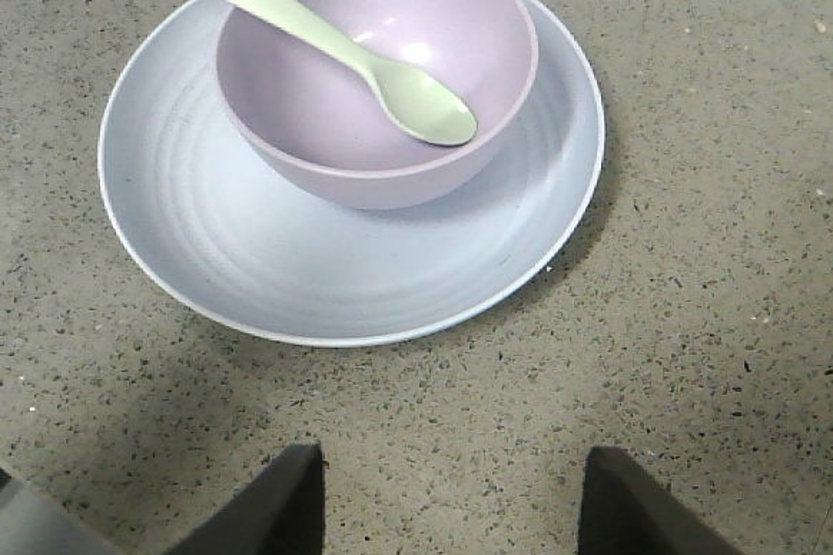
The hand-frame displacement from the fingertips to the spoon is 17 mm to the left, 48 mm up and 251 mm forward.
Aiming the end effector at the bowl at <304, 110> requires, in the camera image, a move up.
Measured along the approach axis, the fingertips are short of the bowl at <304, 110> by 242 mm.
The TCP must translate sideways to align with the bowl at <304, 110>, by 68 mm to the left.
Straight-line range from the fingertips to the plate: 205 mm.
